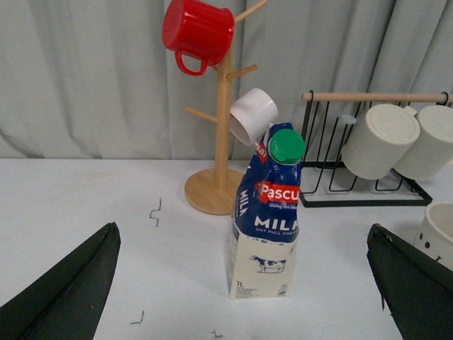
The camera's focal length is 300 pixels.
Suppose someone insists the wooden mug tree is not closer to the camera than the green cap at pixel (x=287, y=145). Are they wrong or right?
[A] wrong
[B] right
B
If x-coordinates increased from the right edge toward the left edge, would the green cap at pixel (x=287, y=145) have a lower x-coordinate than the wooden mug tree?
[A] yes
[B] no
A
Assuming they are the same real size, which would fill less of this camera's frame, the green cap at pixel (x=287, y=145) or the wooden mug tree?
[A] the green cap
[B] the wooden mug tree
B
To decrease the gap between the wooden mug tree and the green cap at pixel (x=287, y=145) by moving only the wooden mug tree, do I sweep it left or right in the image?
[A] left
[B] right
B
